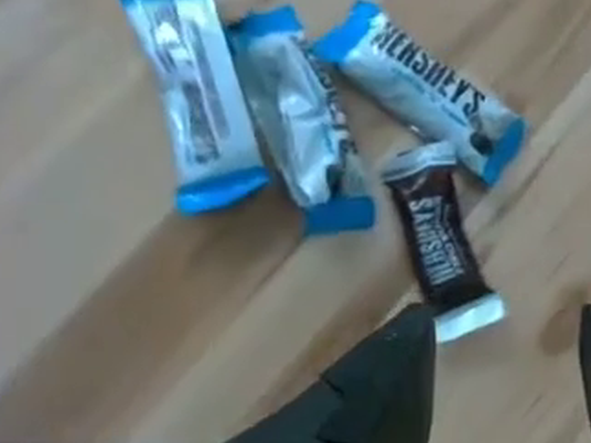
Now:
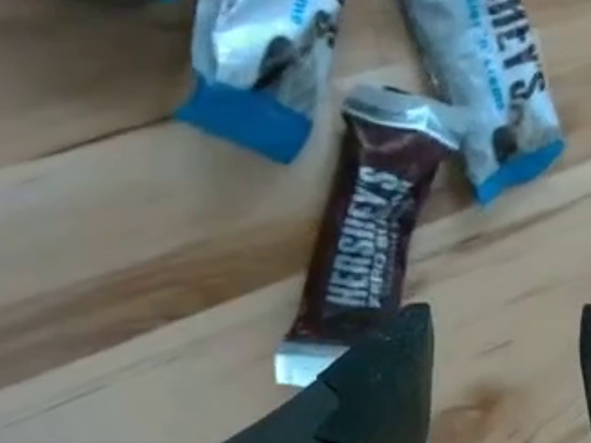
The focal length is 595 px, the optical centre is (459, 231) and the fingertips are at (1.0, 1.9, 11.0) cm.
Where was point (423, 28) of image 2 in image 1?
[398, 111]
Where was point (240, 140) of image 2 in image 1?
[341, 228]
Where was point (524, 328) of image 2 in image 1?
[572, 242]
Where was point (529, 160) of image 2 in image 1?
[506, 141]
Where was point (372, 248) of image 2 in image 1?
[441, 243]
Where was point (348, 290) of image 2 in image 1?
[440, 272]
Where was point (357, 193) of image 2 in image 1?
[415, 218]
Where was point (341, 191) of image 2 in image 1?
[406, 222]
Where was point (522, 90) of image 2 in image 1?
[471, 107]
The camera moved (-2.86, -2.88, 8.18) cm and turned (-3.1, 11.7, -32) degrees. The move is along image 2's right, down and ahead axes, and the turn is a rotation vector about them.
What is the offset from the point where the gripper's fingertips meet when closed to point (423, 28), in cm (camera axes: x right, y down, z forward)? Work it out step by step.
In image 1: (398, 111)
Lens distortion: small
Without the rotation = (398, 111) rotated by (3.1, -11.7, 32) degrees = (362, 26)
Disparity in x = 362 − 423 = -61 px
Pixels from centre = 362 − 459 = -97 px
Depth = (focal length × move right − pixels from centre × move ahead) ÷ disparity = (595 × (-2.86) − (-97) × 8.18) ÷ (-61) = (-1701.7 − (-793.46)) ÷ (-61) = -908.24 ÷ (-61) = 14.9 cm
Right of the camera = (x − centre x) × depth ÷ focal length = (423 − 459) × 14.9 ÷ 595 = -0.9 cm
Down from the camera = (y − centre y) × depth ÷ focal length = (28 − 231) × 14.9 ÷ 595 = -5.1 cm
Offset = (right, down, depth) − fingertips = (-0.9, -5.1, 14.9) − (1.0, 1.9, 11.0) = (-1.9, -7.0, 3.9) cm
Would the fingertips close on that exact spot? no
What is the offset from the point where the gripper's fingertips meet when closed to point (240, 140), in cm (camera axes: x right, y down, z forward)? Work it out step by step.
In image 1: (341, 228)
Lens distortion: small
Without the rotation = (341, 228) rotated by (3.1, -11.7, 32) degrees = (244, 95)
Disparity in y = 95 − 140 = -45 px
Pixels from centre = 95 − 231 = -136 px
Depth = (focal length × move down − pixels from centre × move ahead) ÷ disparity = (595 × (-2.88) − (-136) × 8.18) ÷ (-45) = (-1713.6 − (-1112.48)) ÷ (-45) = -601.12 ÷ (-45) = 13.4 cm
Right of the camera = (x − centre x) × depth ÷ focal length = (240 − 459) × 13.4 ÷ 595 = -4.9 cm
Down from the camera = (y − centre y) × depth ÷ focal length = (140 − 231) × 13.4 ÷ 595 = -2.0 cm
Offset = (right, down, depth) − fingertips = (-4.9, -2.0, 13.4) − (1.0, 1.9, 11.0) = (-5.9, -3.9, 2.4) cm
Would the fingertips close on that exact spot? no
